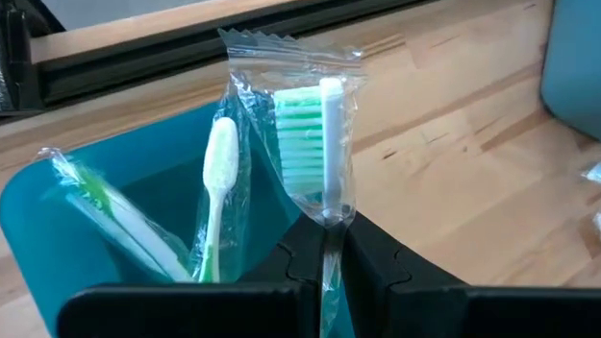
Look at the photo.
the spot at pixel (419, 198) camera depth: 10 inches
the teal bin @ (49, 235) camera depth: 5 inches
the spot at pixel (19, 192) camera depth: 5 inches
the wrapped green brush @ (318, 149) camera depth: 4 inches
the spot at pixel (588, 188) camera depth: 12 inches
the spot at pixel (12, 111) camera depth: 6 inches
